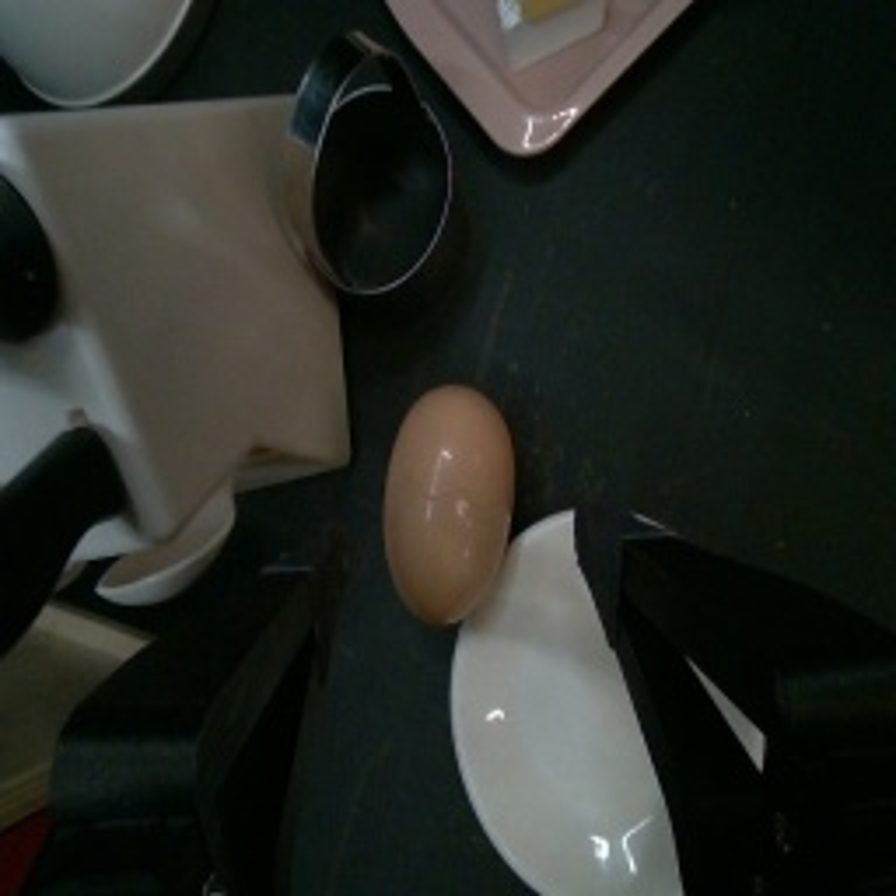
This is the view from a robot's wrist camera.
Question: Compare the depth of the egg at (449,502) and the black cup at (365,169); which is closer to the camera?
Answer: Comparing the egg at (449,502) and the black cup at (365,169), the smaller distance from the camera belongs to the egg.

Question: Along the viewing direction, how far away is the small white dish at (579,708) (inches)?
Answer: The small white dish at (579,708) has a depth from the camera of 7.7 inches.

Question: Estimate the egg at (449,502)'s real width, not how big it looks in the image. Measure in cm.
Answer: The egg at (449,502) has a width of 4.5 centimeters.

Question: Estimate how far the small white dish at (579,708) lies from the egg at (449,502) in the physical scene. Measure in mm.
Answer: The estimated distance from the small white dish at (579,708) to the egg at (449,502) is 73 millimeters.

